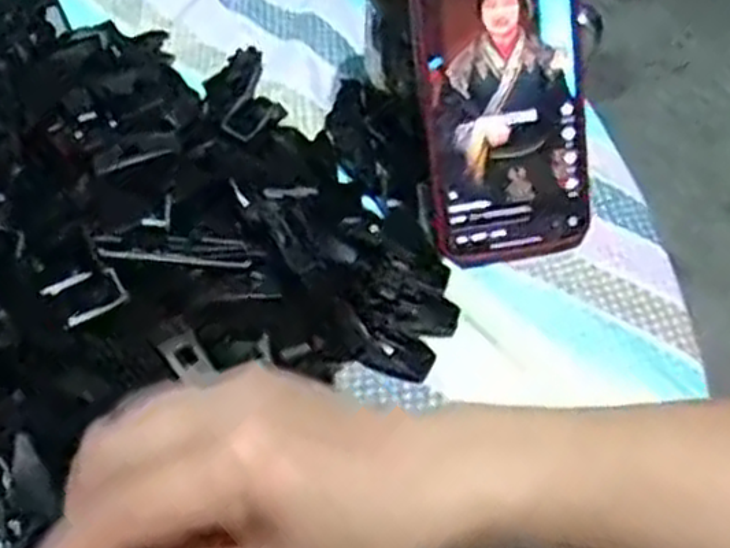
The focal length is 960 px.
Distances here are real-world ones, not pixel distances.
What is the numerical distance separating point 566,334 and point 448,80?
0.13m

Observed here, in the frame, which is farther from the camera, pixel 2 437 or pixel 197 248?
pixel 197 248

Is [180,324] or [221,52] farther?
[221,52]

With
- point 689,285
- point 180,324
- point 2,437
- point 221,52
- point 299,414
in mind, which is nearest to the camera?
point 299,414

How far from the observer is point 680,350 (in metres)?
0.42

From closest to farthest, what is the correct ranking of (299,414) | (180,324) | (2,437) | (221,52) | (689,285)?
(299,414), (2,437), (180,324), (221,52), (689,285)

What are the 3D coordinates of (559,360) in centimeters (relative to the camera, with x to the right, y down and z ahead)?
(8.6, 3.9, 42.2)

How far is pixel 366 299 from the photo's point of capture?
417mm

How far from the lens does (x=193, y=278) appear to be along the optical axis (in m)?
0.40

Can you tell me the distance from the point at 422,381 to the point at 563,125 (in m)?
0.14

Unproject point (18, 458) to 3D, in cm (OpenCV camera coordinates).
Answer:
(-12.4, 6.6, 35.1)

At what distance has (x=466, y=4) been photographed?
41.9cm

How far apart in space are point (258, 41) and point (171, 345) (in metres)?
0.24

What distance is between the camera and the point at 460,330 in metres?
0.42

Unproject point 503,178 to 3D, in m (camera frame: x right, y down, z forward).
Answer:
(0.064, -0.044, 0.442)

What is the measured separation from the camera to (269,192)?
439 millimetres

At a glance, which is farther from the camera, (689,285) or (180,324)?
(689,285)

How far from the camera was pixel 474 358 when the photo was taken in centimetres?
41.8

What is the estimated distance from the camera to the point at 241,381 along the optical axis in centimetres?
31.1

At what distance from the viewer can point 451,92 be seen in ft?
1.41

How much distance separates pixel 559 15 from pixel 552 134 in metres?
0.05

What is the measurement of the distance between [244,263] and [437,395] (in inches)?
3.89

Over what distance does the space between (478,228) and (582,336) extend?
0.226 ft
